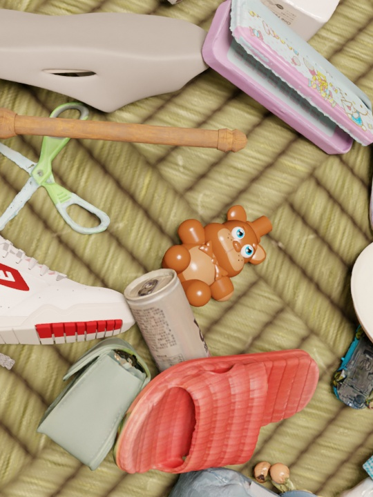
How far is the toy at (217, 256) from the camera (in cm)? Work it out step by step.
Opposite edges: (268, 218), (189, 302)
Real size across the line of sight ≈ 12.0 cm
Size in the image = √((268 − 189)² + (302 − 218)²) = 115 px
Focal length ≈ 630 px
Distance from the camera = focal length × real size ÷ size in the image = 630 × 12.0 ÷ 115 = 65.7 cm
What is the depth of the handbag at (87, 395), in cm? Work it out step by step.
Opposite edges: (126, 341), (65, 450)
Real size across the line of sight ≈ 11.5 cm
Size in the image = √((126 − 65)² + (450 − 341)²) = 125 px
Distance from the camera = focal length × real size ÷ size in the image = 630 × 11.5 ÷ 125 = 58.0 cm
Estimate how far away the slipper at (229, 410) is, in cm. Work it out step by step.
Opposite edges: (122, 426), (312, 396)
Real size across the line of sight ≈ 17.8 cm
Size in the image = √((312 − 122)² + (426 − 396)²) = 192 px
Distance from the camera = focal length × real size ÷ size in the image = 630 × 17.8 ÷ 192 = 58.4 cm
